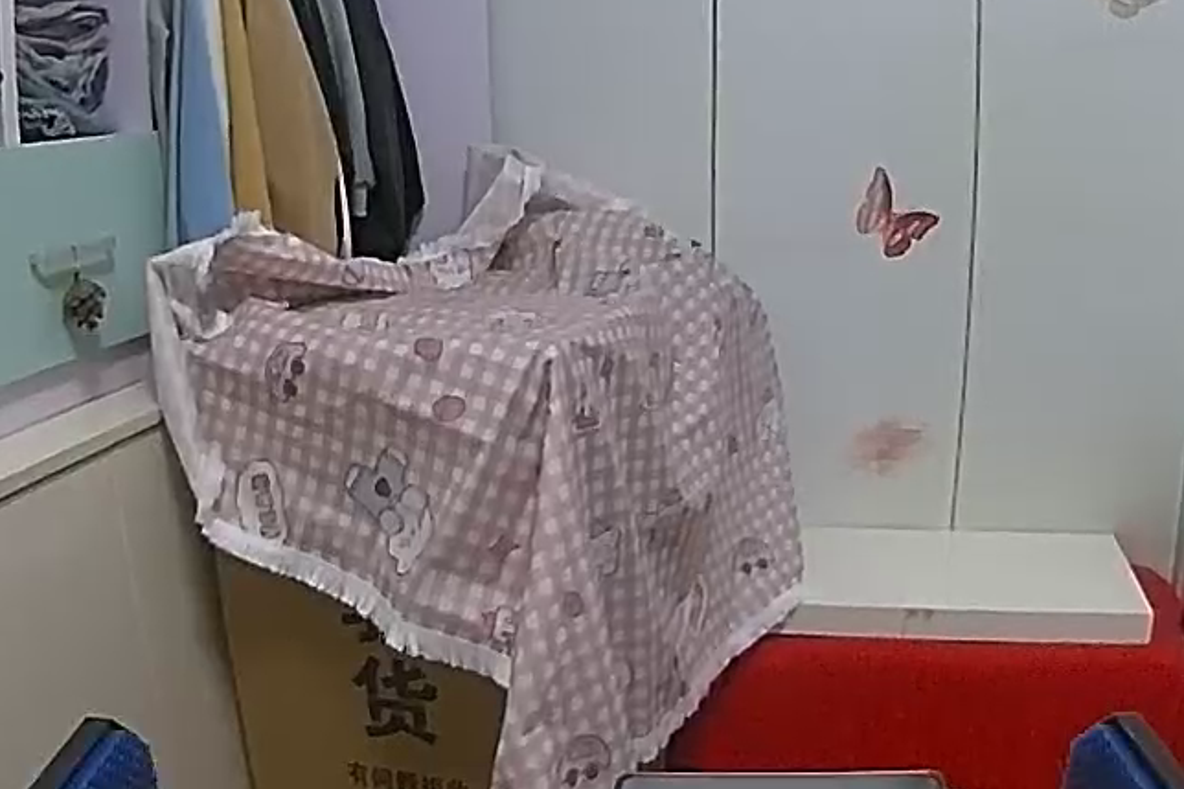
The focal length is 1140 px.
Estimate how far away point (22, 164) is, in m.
1.05
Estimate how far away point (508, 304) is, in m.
1.35
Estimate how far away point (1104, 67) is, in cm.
154.3
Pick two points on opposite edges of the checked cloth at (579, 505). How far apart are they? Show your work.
True span ≈ 78.7 cm
Edges: (282, 235), (743, 653)
Span in the image = √((743 − 282)² + (653 − 235)²) = 622 px
